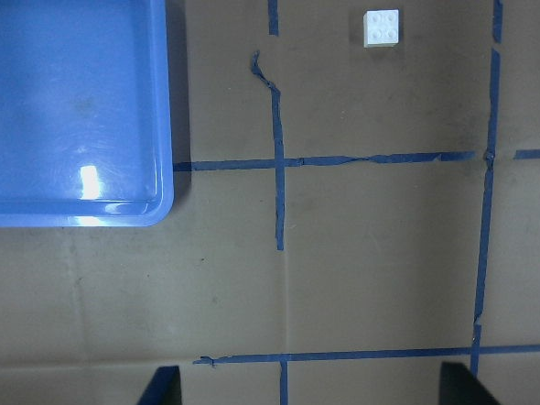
How far to go forward till I'm level with the block at pixel 381,23? Roughly is fine.
Answer: 30 cm
Which side would I find the block at pixel 381,23 on relative to my fingers, left or right?
Answer: Right
In the wrist view, how should the gripper be shifted to sit in line with the blue tray at pixel 76,124? Roughly is fine.
Answer: 23 cm left, 13 cm up
